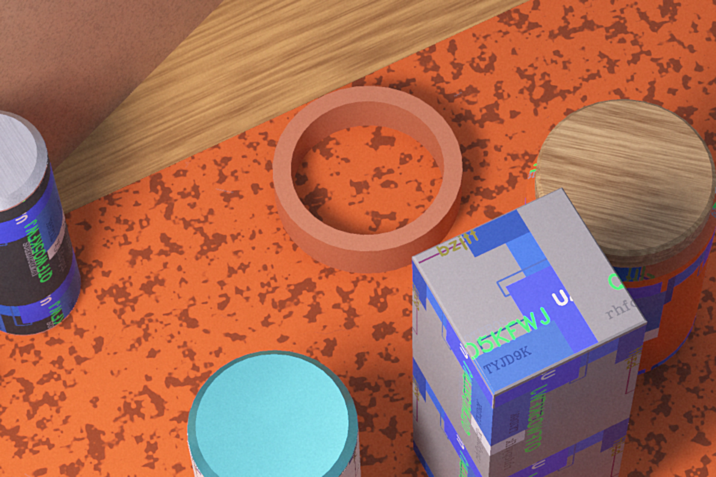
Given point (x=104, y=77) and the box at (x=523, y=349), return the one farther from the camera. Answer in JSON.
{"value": "point (x=104, y=77)"}
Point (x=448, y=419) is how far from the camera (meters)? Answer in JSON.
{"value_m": 1.082}
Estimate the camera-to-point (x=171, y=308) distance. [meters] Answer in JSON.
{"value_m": 1.226}
